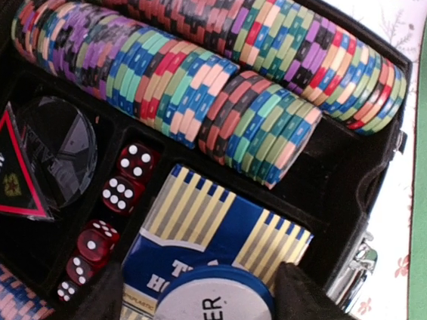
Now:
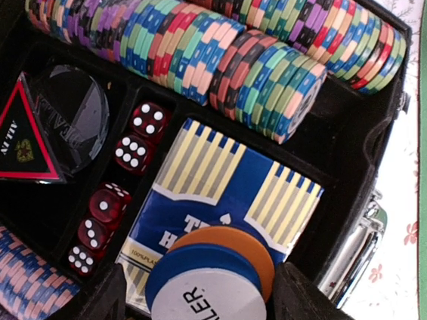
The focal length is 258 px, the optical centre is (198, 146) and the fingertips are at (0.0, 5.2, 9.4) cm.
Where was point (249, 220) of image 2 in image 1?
[237, 266]
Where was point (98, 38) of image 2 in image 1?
[84, 76]
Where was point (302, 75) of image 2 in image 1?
[296, 123]
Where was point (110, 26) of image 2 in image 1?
[96, 64]
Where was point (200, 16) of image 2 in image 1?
[190, 56]
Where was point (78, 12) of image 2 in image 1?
[64, 46]
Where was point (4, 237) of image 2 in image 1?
out of view
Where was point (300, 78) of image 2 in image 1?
[293, 128]
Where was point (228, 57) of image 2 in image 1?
[218, 105]
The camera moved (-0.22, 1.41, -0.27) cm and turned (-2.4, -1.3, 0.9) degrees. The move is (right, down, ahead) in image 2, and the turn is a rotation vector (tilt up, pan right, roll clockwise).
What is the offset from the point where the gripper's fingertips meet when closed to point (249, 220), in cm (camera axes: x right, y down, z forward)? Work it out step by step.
Match in image 1: (237, 266)
Lens distortion: too large to triangulate
Depth by eye ~ 9.9 cm
Right of the camera ~ 2.0 cm
Down from the camera ~ 3.0 cm
From the fingertips = (right, down, depth) - fingertips = (2.0, 3.0, 9.9) - (0.0, 5.2, 9.4) = (2.0, -2.2, 0.5) cm
Would closing now pinch that exact spot? maybe
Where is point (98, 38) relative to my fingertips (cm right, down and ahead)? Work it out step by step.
Match in image 1: (84, 76)
Lens distortion: too large to triangulate
Depth by eye ~ 9.8 cm
Right of the camera ~ -4.3 cm
Down from the camera ~ -4.6 cm
From the fingertips = (right, down, depth) - fingertips = (-4.3, -4.6, 9.8) - (0.0, 5.2, 9.4) = (-4.3, -9.8, 0.4) cm
Would closing now pinch that exact spot? no
